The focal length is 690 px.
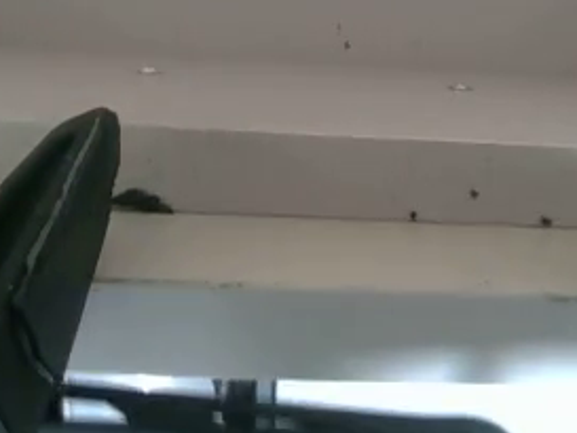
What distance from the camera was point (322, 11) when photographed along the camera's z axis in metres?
0.273

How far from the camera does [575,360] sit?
0.122m

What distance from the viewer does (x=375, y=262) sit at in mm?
125

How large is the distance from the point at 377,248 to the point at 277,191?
0.075ft

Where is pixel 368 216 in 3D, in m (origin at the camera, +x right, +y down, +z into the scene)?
(0.016, 0.000, 0.138)

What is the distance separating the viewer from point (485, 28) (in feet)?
0.899

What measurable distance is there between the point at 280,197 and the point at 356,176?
0.016 meters

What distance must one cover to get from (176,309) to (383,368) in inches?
1.48

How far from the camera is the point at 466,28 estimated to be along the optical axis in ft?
0.900

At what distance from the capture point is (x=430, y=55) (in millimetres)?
278

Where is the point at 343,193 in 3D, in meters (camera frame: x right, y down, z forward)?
(0.011, -0.005, 0.136)

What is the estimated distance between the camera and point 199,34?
0.277m

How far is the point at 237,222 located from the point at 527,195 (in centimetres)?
5.7

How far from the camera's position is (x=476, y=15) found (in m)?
0.273

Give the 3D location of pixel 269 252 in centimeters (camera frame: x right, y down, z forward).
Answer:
(-0.3, 0.6, 12.7)

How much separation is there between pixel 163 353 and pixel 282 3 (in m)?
0.185

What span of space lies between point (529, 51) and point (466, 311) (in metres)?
0.192

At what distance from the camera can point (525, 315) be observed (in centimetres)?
11.8
